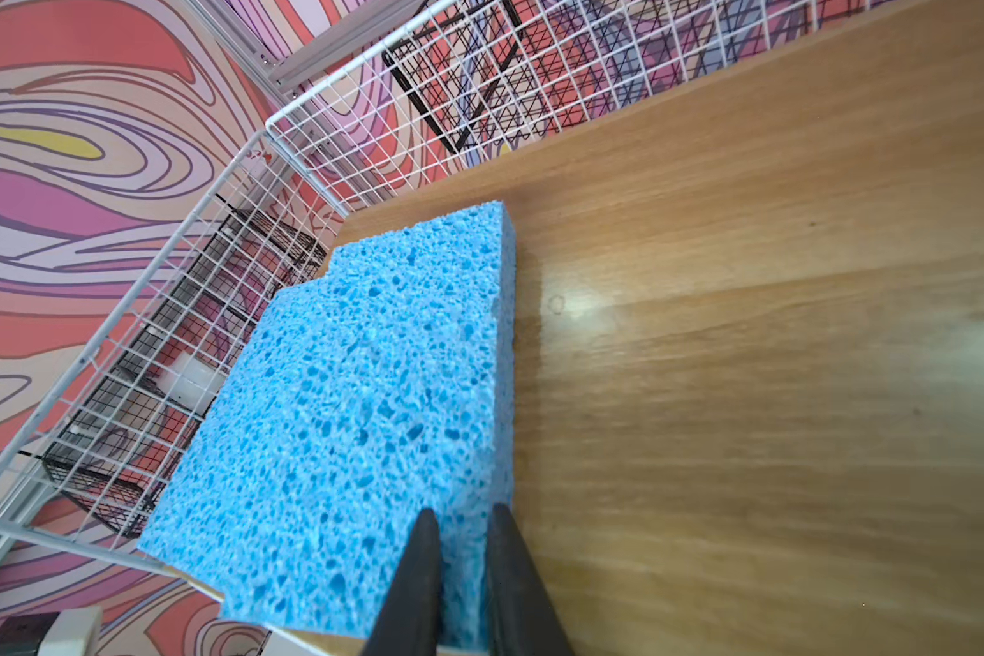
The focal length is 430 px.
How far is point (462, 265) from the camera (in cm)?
14.5
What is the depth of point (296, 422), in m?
0.142
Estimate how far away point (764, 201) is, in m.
0.117
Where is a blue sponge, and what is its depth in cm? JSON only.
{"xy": [356, 427], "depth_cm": 12.7}
